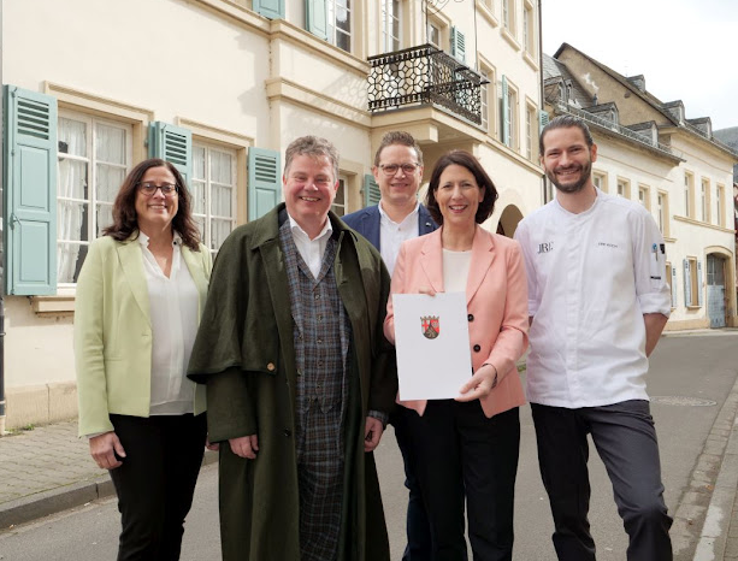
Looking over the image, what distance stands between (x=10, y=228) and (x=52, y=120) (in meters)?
1.24

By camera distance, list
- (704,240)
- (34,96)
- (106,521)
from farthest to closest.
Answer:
(704,240) > (34,96) > (106,521)

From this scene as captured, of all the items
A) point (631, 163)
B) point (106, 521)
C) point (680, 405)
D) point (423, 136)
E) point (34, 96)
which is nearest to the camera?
point (106, 521)

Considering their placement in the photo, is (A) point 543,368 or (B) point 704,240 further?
(B) point 704,240

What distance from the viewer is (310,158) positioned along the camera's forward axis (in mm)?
2795

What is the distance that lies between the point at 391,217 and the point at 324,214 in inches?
34.0

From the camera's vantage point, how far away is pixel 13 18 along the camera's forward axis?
7542 millimetres

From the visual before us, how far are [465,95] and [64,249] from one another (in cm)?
867

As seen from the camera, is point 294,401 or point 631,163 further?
point 631,163

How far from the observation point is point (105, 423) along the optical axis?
268cm

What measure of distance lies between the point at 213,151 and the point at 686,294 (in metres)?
27.2

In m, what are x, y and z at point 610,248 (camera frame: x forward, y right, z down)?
(2.94, 0.98, -0.13)

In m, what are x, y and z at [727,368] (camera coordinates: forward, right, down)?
(14.54, 7.18, 1.77)

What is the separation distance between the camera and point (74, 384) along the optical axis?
807cm

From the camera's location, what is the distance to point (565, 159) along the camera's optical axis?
2.98 m

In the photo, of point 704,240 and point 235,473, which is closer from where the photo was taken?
point 235,473

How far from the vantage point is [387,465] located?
6.43m

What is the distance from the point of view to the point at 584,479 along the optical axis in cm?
299

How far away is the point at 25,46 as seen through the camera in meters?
7.65

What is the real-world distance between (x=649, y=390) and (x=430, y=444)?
9337 mm

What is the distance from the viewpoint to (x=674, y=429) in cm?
819

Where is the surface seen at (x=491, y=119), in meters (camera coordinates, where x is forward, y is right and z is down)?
(18.11, 3.05, -4.00)

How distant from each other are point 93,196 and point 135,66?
1712 millimetres
